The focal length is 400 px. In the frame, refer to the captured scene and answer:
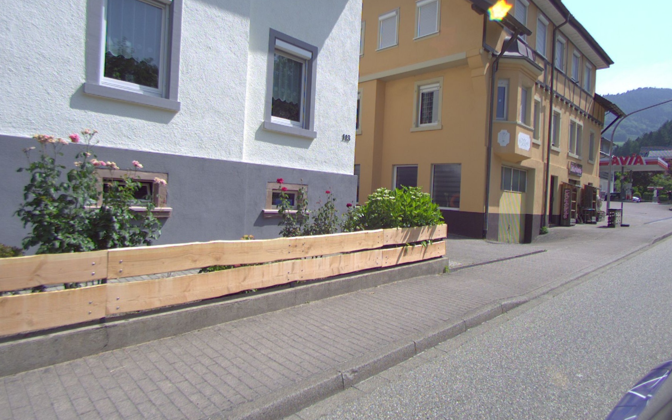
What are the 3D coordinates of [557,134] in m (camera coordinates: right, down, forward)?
(9.98, -3.29, 18.12)

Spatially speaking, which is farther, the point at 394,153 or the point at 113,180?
the point at 394,153

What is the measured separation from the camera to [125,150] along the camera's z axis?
5.30m

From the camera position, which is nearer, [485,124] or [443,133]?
[485,124]

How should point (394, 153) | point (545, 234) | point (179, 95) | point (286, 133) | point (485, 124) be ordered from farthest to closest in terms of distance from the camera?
1. point (545, 234)
2. point (394, 153)
3. point (485, 124)
4. point (286, 133)
5. point (179, 95)

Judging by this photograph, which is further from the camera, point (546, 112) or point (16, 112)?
point (546, 112)

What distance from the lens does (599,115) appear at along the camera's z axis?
22.0 meters

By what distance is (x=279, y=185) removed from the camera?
7369mm

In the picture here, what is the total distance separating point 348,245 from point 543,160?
14.1 meters

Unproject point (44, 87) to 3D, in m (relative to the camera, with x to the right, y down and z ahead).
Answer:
(-3.57, -1.44, 4.67)

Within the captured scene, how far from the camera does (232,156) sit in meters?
6.55

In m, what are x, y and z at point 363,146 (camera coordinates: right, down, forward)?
(1.09, -2.43, 15.80)

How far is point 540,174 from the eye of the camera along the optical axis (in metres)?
16.3

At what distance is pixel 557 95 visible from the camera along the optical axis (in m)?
17.4

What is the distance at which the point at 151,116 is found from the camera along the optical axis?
5598mm

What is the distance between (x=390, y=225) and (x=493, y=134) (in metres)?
8.47

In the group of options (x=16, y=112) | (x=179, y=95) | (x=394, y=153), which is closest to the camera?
(x=16, y=112)

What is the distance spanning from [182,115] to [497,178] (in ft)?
35.8

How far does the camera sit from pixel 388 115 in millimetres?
15663

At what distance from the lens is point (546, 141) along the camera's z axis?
55.0 ft

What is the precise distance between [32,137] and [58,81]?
0.73 metres

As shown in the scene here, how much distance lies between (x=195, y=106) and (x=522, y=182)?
46.7 feet

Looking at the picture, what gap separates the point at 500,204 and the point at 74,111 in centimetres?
1264
